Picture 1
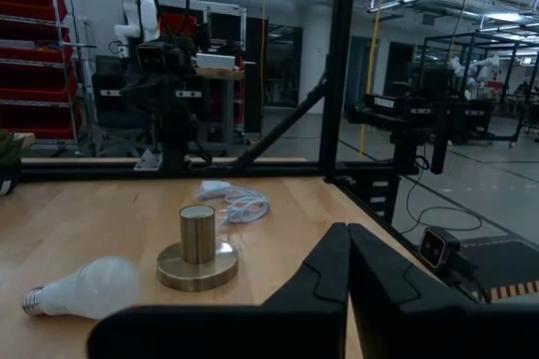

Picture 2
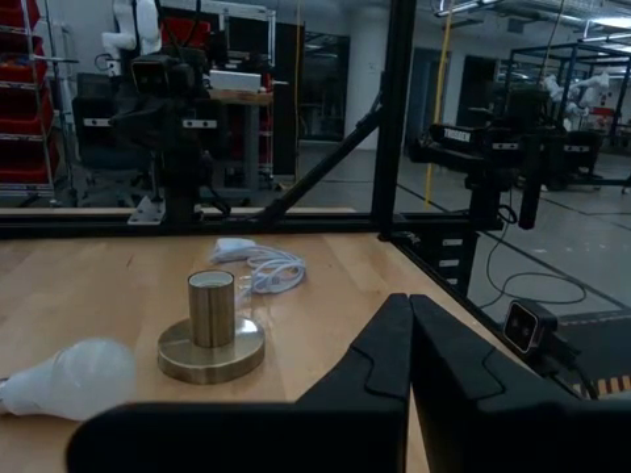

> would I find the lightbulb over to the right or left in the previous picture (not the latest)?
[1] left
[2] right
[1] left
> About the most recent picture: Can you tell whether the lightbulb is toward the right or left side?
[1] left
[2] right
[1] left
